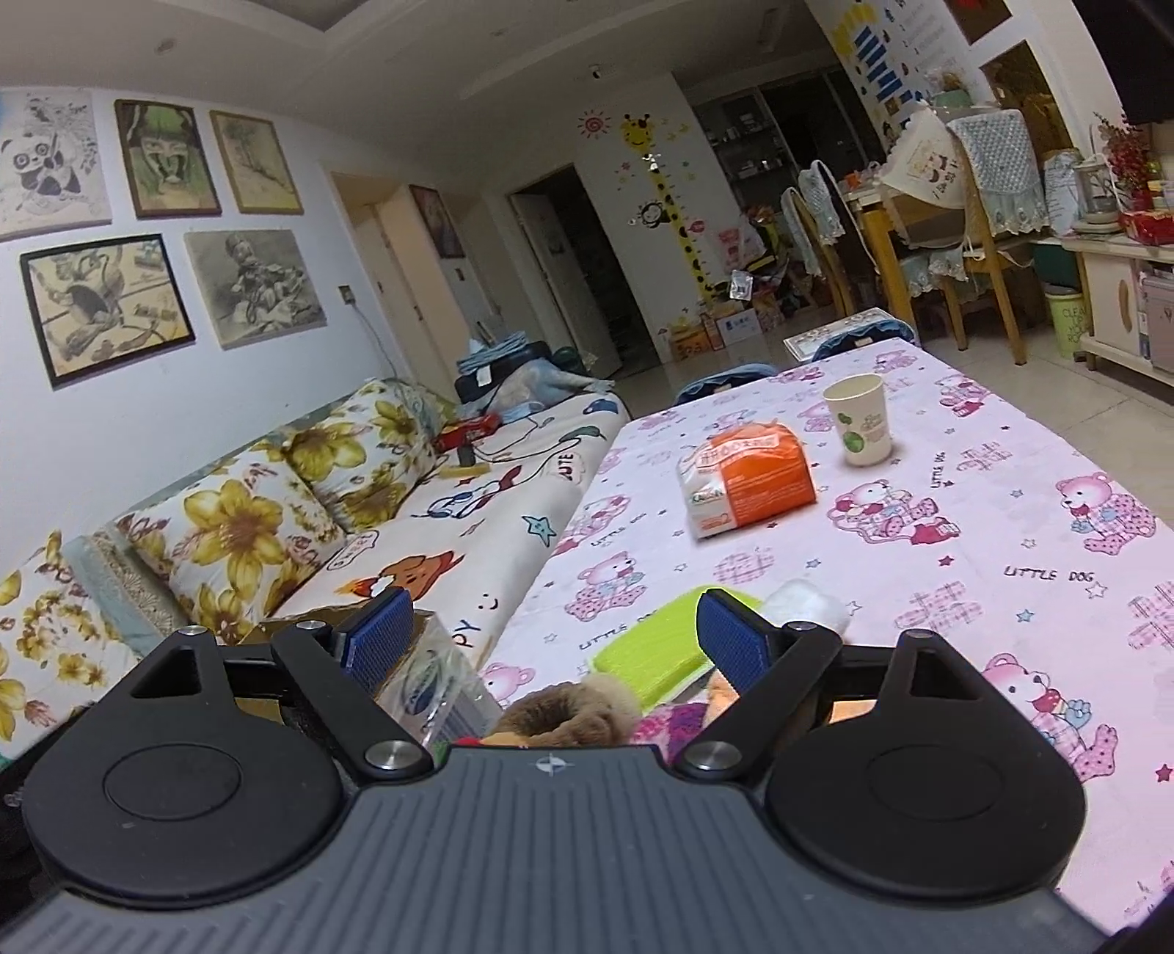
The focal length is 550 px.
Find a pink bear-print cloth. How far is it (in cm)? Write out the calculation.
Position in the image: (613, 581)
Opposite edges: (566, 611), (636, 571)
Span in the image = √((636 - 566)² + (611 - 571)²) = 81 px
True span ≈ 6.2 cm
Depth = focal length · true span / span in the image = 550 · 6.2 / 81 = 42.1 cm
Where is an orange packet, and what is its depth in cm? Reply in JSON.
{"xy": [748, 475], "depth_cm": 38.5}
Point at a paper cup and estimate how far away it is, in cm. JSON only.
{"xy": [858, 409], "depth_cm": 38.4}
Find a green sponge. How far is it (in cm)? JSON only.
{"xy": [658, 657], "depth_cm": 27.8}
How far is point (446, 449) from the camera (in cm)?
166.9
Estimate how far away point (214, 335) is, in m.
1.24
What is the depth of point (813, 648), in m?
0.08
